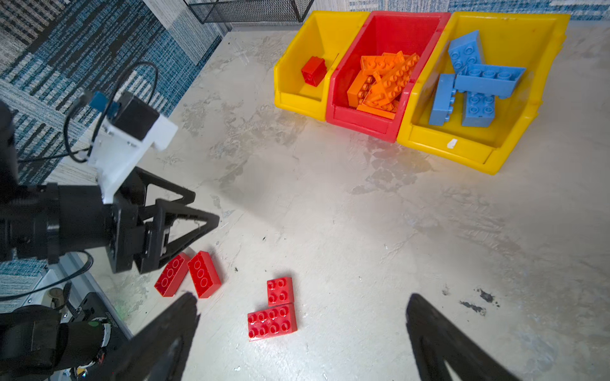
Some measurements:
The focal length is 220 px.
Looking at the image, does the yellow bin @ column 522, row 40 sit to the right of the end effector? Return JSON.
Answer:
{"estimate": true}
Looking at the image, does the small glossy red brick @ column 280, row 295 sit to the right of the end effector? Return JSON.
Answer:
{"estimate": false}
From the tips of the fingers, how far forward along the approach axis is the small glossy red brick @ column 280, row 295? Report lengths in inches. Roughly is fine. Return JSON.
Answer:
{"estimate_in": 5}
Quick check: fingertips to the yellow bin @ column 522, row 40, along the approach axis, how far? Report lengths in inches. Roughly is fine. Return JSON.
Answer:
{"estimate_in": 10}
